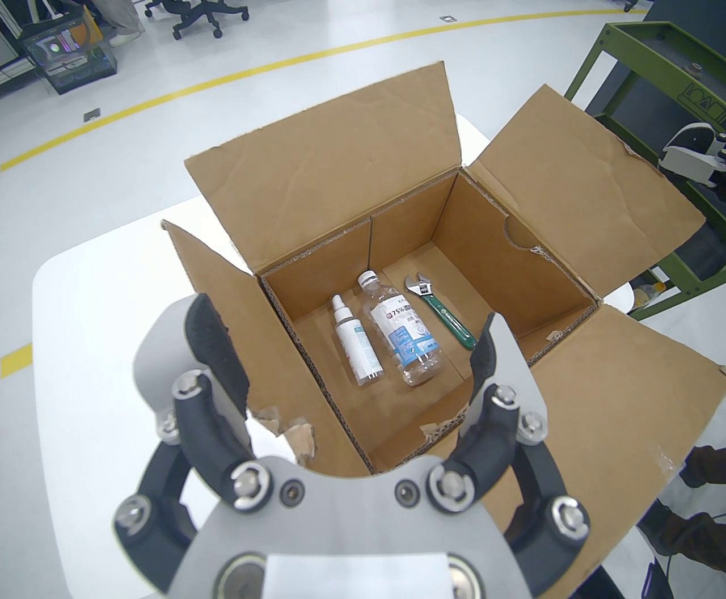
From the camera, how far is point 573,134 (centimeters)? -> 25.3 centimeters, roughly.
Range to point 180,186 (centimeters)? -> It's 140.0 centimeters away.
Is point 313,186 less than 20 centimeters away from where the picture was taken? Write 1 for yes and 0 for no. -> 0
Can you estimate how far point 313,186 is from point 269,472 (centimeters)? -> Straight line: 26.9 centimeters.
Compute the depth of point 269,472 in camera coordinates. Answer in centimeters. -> I'd estimate 5.9 centimeters.
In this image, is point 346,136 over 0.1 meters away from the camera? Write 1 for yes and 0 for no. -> 1
